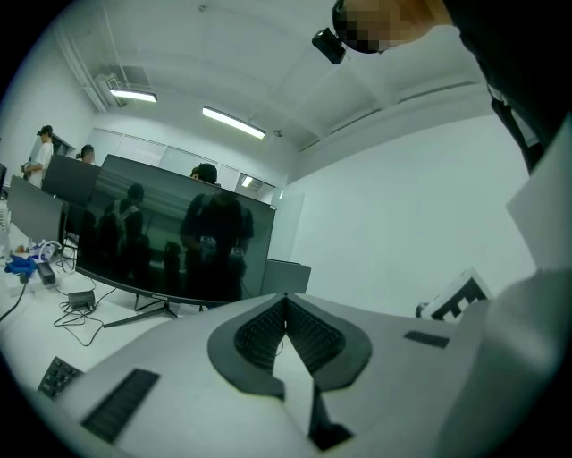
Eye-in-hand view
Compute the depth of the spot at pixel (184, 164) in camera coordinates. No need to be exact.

Maybe 2.1 m.

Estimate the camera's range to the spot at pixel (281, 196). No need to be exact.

Close to 3.1 m.

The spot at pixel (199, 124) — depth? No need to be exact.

It's about 2.1 m away.

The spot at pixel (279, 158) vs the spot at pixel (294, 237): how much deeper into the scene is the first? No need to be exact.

Depth difference is 0.6 m.

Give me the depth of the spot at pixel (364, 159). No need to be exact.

I'd estimate 1.4 m.

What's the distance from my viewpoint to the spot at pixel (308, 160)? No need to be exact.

Maybe 2.9 m.

